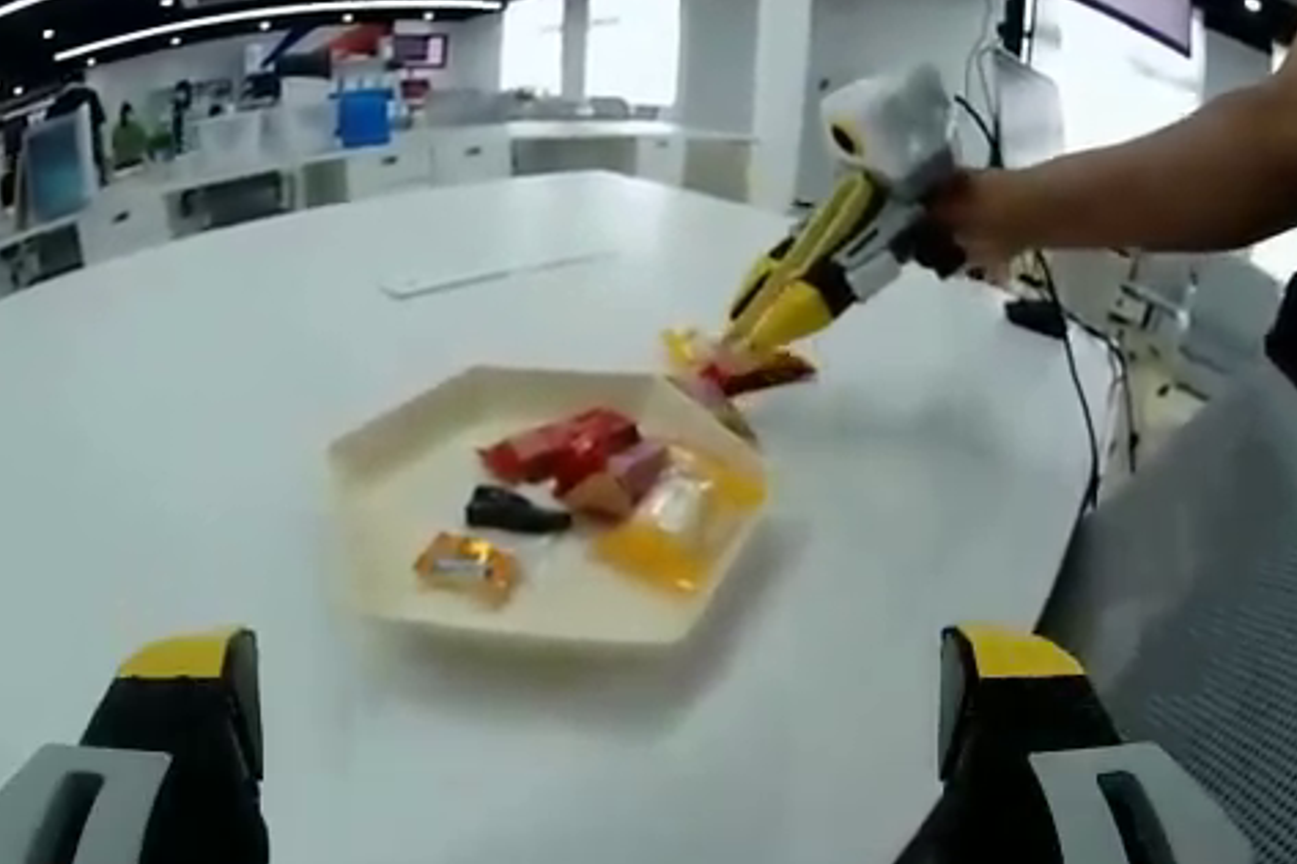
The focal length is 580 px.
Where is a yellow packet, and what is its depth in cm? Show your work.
Position in the image: (675, 536)
Edge pixels: (648, 497), (725, 550)
Size in the image = √((725 - 648)² + (550 - 497)²) = 93 px
True size ≈ 4.2 cm
Depth = focal length × true size / size in the image = 580 × 4.2 / 93 = 26.2 cm
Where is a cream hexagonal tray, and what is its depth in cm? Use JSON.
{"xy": [409, 467], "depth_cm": 30.5}
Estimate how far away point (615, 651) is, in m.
0.197
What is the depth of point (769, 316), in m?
0.335
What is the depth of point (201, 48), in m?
4.846
